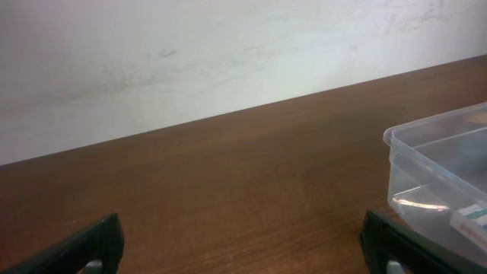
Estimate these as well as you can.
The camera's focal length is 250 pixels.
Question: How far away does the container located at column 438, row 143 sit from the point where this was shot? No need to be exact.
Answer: 286 mm

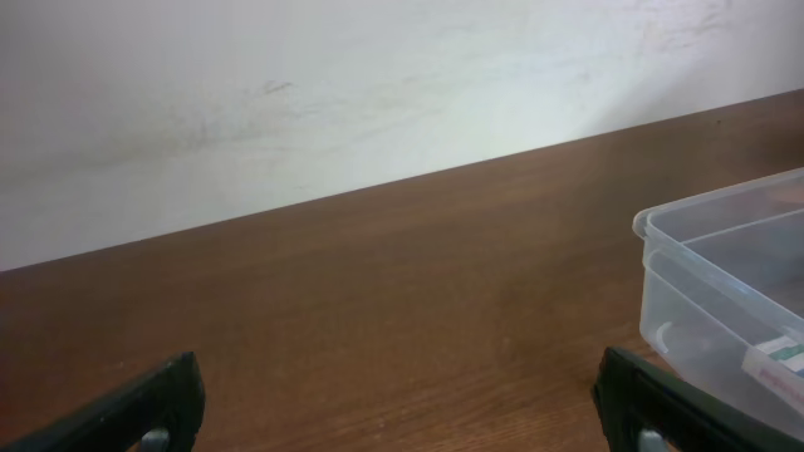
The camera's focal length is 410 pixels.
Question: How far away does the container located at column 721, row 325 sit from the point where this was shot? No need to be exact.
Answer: 229 mm

